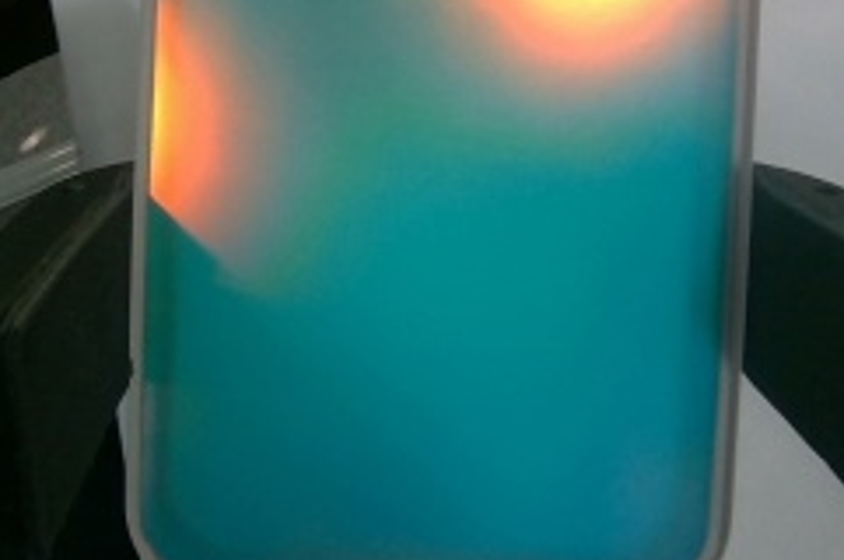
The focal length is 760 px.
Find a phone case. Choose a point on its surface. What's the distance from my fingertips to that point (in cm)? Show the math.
Where the fingertips would meet: pixel (423, 215), depth ≈ 11.2 cm
Phone case: pixel (443, 162), depth ≈ 8.1 cm
Forward = object depth - fingertip depth = 8.1 - 11.2 = -3.1 cm
Right of the fingertips ≈ 0.0 cm
Down from the fingertips ≈ -0.7 cm
Total distance = √(forward² + right² + down²) = √((-3.1)² + 0.0² + (-0.7)²) = 3.2 cm
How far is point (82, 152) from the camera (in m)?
0.367
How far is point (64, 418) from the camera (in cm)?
6.8
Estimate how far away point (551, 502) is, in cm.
8.0
